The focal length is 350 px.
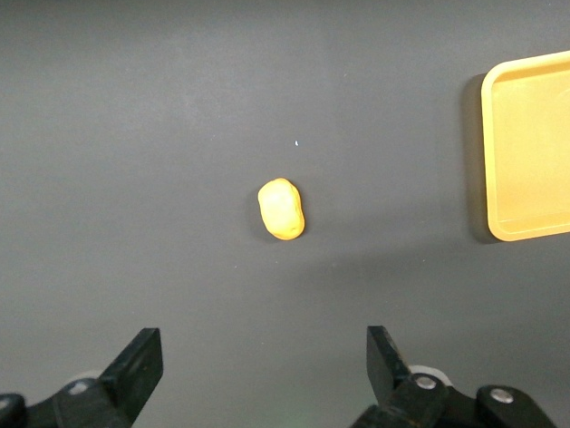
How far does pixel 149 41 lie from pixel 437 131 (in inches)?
17.57

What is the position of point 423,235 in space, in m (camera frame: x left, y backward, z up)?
(-0.224, -0.565, -0.034)

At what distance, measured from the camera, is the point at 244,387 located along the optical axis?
2.029 feet

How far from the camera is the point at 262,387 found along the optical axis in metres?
0.618

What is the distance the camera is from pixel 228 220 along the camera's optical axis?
56.1cm

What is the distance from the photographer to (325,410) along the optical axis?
0.627 metres

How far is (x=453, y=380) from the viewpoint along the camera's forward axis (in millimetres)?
614

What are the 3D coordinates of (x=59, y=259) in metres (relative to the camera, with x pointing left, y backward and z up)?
(0.370, -0.573, -0.075)

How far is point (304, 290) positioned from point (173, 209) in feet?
0.821

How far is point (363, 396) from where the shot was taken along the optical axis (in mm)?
622

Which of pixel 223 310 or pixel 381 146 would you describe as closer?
pixel 381 146

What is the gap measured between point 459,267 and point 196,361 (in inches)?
18.73

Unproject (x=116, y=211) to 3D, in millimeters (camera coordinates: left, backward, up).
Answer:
(268, -557, 4)

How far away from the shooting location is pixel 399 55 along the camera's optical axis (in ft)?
1.681

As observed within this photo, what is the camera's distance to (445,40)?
0.508 meters

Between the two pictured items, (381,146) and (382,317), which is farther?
(382,317)

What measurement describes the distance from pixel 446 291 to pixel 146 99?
0.567m

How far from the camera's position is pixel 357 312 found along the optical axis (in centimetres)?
59.0

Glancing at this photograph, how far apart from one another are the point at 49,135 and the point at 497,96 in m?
0.679

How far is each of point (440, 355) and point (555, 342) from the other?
201 millimetres

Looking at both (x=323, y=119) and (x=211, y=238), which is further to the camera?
(x=211, y=238)
